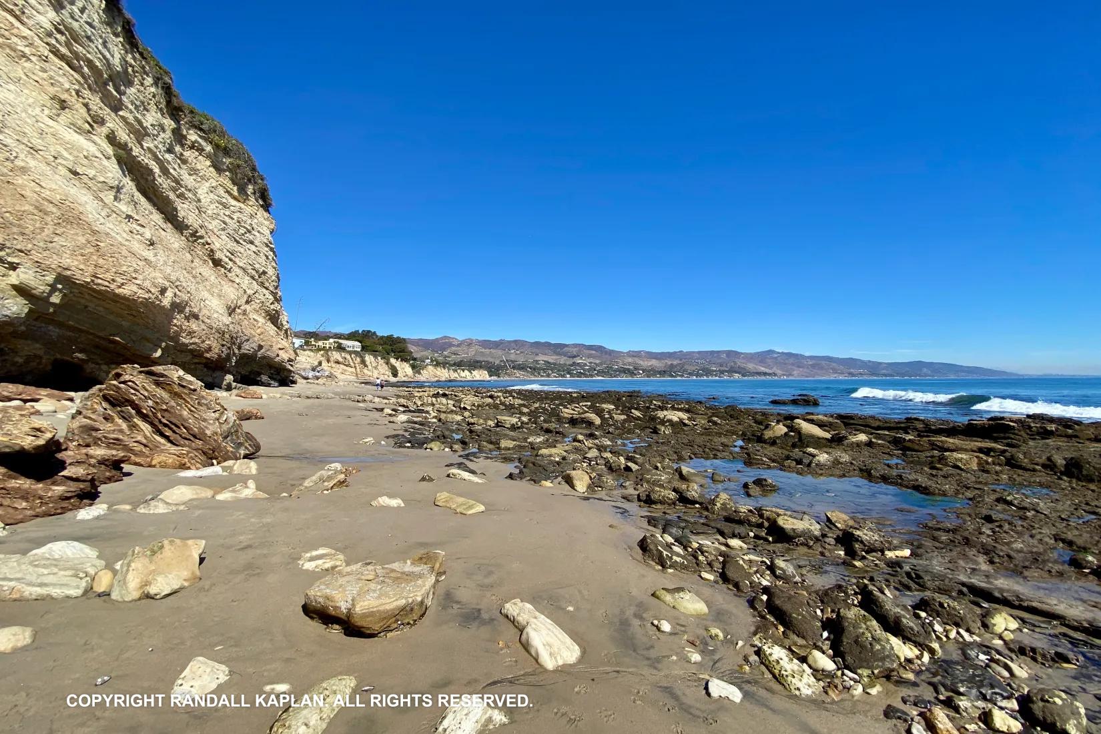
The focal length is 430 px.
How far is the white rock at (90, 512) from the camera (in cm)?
434.8
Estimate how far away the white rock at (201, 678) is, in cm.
238.9
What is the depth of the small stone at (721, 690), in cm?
288.1
